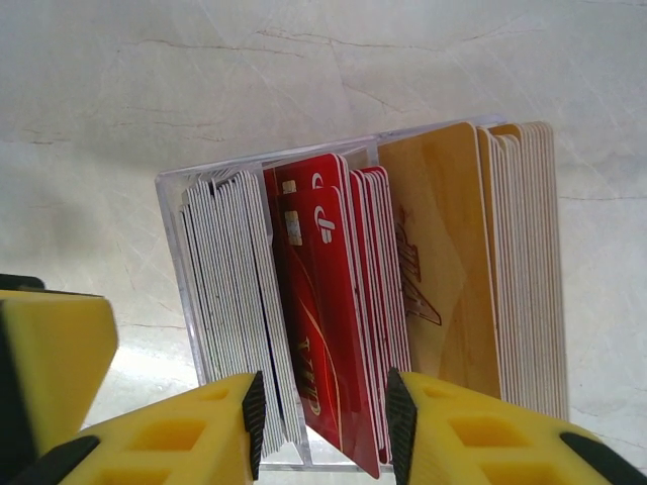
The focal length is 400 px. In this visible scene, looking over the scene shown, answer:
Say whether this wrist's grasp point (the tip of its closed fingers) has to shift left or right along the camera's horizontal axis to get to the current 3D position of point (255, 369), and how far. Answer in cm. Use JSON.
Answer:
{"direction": "left", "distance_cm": 2.0}

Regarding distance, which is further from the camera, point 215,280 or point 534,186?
point 215,280

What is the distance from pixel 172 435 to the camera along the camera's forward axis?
0.071 metres

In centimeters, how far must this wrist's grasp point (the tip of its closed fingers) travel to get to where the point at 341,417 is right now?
2.9

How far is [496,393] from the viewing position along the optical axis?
94 mm

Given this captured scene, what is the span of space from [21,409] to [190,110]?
0.409 ft

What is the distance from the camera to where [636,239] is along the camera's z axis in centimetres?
16.7

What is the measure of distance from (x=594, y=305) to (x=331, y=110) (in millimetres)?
141

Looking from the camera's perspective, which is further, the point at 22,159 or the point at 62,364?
the point at 22,159

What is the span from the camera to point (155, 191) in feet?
0.555

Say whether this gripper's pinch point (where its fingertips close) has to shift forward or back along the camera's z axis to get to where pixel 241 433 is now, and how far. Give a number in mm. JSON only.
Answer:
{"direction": "back", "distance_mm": 20}

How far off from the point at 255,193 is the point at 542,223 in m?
0.073

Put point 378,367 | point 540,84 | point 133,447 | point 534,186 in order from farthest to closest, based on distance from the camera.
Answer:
point 540,84 → point 378,367 → point 534,186 → point 133,447

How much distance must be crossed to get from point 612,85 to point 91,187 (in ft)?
0.719

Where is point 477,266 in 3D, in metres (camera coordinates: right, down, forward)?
(0.036, 0.005, 0.090)

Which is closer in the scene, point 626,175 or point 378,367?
point 378,367

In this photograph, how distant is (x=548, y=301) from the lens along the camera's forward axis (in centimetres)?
9.3

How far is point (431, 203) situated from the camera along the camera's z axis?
0.100 metres

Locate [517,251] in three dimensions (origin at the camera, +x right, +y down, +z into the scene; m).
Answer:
(0.044, 0.002, 0.088)

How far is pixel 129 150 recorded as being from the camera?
0.167 meters

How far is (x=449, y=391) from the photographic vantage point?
77 millimetres

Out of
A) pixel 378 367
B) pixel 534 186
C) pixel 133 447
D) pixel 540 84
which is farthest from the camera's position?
pixel 540 84

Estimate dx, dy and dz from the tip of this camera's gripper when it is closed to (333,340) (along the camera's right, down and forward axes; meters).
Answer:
(0.003, -0.008, 0.019)

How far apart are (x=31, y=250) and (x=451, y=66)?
0.642ft

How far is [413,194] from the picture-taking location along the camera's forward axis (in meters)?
0.105

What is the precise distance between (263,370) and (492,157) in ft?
0.279

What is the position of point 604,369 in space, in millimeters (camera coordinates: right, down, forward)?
(127, 56, 176)
